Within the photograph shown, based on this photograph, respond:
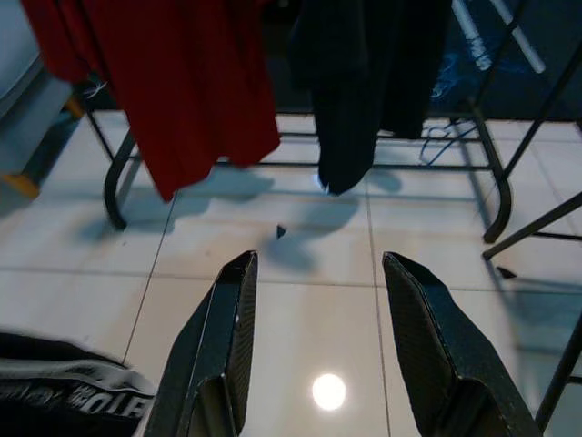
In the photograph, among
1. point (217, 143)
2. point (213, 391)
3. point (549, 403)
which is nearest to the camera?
point (213, 391)

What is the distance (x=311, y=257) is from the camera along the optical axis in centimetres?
95.6

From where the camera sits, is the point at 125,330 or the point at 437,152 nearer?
the point at 125,330

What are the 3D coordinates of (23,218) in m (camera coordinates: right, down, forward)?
(-0.751, 0.017, 1.036)

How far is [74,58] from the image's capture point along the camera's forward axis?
0.601 m

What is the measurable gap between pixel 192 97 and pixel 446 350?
79.0 cm

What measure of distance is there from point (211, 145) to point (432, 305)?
0.875 m

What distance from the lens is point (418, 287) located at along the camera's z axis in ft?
0.280

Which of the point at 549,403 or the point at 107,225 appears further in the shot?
the point at 107,225

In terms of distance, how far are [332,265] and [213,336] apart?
88.3cm

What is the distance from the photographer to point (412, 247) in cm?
97.6

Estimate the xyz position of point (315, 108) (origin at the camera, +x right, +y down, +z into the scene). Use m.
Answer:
(0.045, -0.189, 0.672)

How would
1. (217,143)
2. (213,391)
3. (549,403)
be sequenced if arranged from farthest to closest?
(217,143) > (549,403) > (213,391)

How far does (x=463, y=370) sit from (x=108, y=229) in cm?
109.7

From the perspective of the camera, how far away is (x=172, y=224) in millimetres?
1032

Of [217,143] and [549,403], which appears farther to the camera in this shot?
[217,143]

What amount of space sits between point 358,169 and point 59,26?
585mm

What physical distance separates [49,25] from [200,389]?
0.675m

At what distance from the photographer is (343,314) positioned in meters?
0.867

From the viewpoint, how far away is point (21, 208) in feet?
3.477

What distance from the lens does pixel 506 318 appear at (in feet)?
2.834

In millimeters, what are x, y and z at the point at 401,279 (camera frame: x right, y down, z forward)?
(28, 17, 94)

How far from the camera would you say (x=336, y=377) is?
2.583 ft
